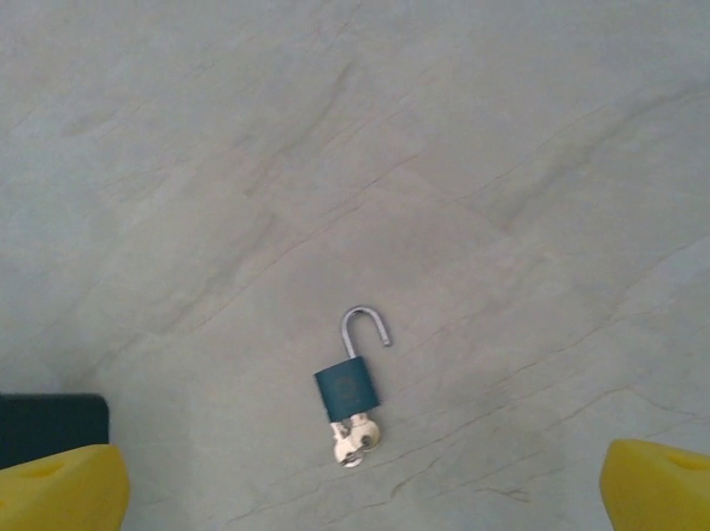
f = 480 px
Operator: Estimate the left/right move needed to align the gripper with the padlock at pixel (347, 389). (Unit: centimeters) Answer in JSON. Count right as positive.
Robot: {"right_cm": -0.5}
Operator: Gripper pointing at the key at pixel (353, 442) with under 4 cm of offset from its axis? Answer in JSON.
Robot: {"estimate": false}
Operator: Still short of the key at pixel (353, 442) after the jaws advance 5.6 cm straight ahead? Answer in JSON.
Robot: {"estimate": true}
